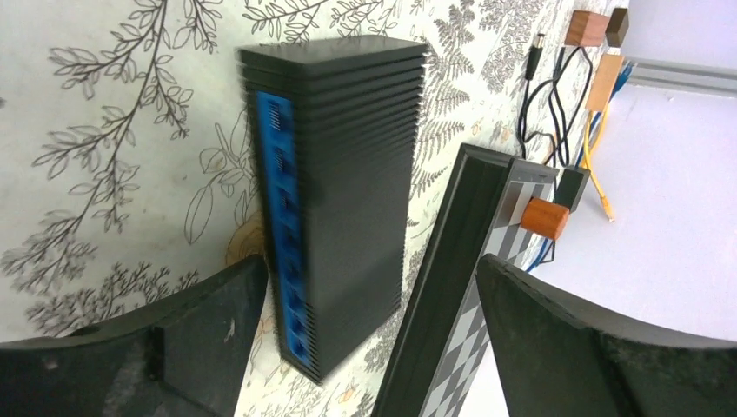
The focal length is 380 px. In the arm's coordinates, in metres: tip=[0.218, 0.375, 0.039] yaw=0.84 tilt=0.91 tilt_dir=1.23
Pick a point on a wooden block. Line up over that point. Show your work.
Wooden block: pixel (546, 215)
Going straight down, the gripper lands at: (357, 252)
Gap right in the picture ≈ 0.203 m
Gap up in the picture ≈ -0.075 m, after correcting for the viewing angle (in raw pixels, the point is above the landing spot)
Picture right, in the arm's axes = (cos(yaw), sin(yaw)) = (cos(0.84), sin(0.84)) = (0.667, 0.745)
Picture up, in the arm's axes = (-sin(yaw), cos(yaw)) = (-0.745, 0.667)
Move = gap right * picture right + gap up * picture up = 0.203 * (0.667, 0.745) + (-0.075) * (-0.745, 0.667) = (0.191, 0.101) m
Goal = tip + move = (0.218, 0.375) + (0.191, 0.101) = (0.409, 0.476) m
Distance to move = sqrt(0.191^2 + 0.101^2) = 0.216 m
Lined up before moving (within 0.02 m)? 0.216 >= 0.02, so no
